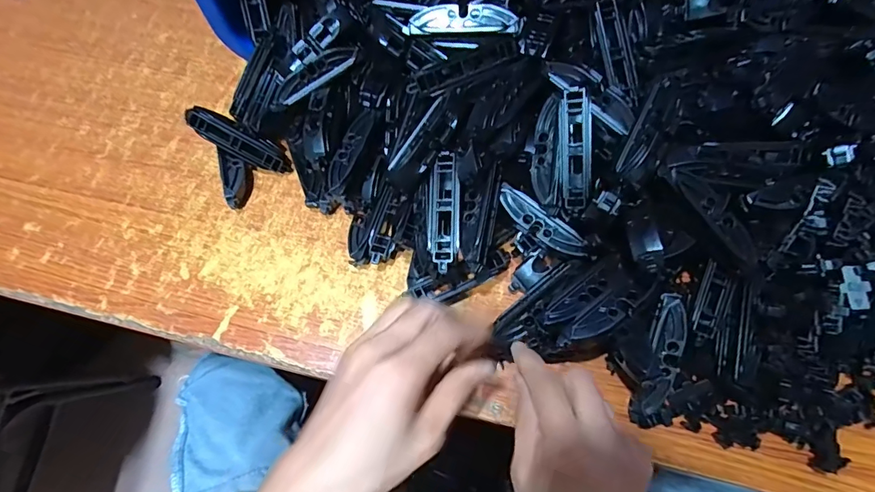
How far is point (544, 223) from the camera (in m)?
0.299
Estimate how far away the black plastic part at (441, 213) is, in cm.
29.1
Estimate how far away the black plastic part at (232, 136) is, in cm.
35.3
